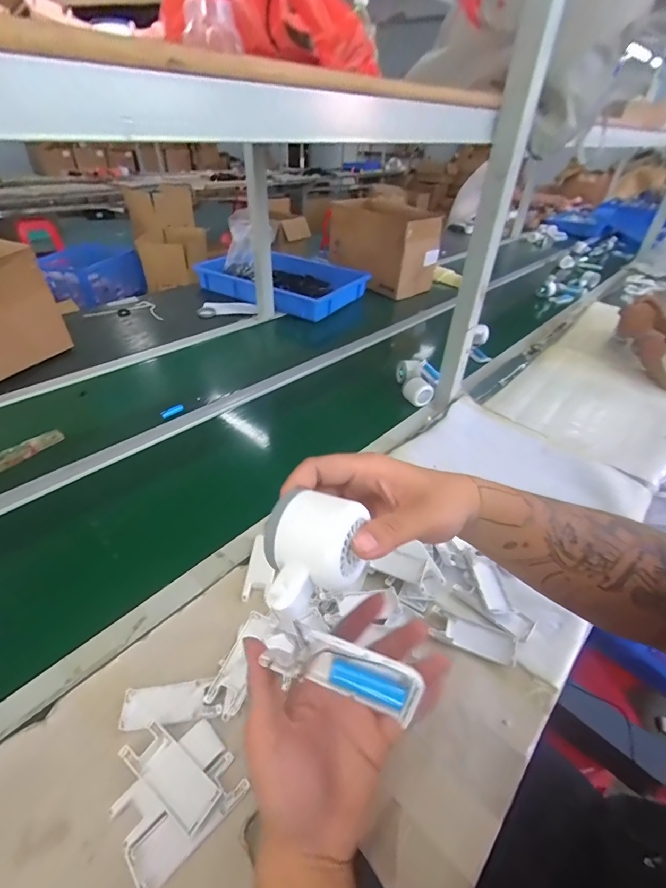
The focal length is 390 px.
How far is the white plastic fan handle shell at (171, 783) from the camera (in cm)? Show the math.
Endpoints: (152, 725), (218, 801)
True size: about 9.8 cm
Size in pixels = sqrt((218 - 152)^2 + (801 - 725)^2) = 101 px
Depth = focal length * true size / size in pixels = 390 * 9.8 / 101 = 37.8 cm
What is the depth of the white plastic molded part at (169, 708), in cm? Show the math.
Endpoints: (118, 721), (220, 706)
True size: about 11.4 cm
Size in pixels = sqrt((220 - 118)^2 + (721 - 706)^2) = 103 px
Depth = focal length * true size / size in pixels = 390 * 11.4 / 103 = 43.2 cm
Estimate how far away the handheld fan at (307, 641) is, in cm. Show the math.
Endpoints: (326, 493), (403, 728)
True size: about 16.3 cm
Size in pixels = sqrt((403 - 326)^2 + (728 - 493)^2) = 247 px
Depth = focal length * true size / size in pixels = 390 * 16.3 / 247 = 25.7 cm
